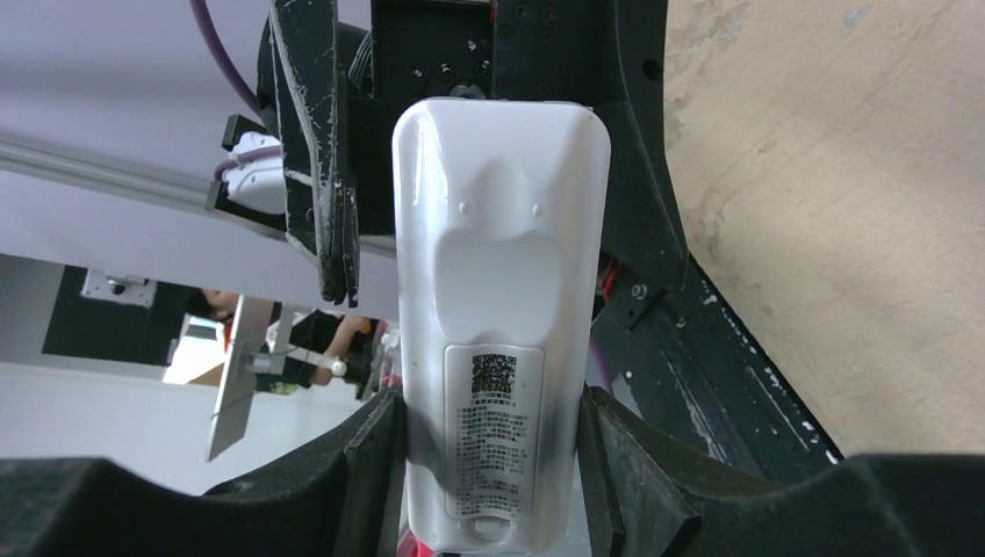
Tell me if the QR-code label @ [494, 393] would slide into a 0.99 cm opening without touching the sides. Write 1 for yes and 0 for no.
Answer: 0
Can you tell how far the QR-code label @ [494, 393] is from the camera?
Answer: About 12 cm.
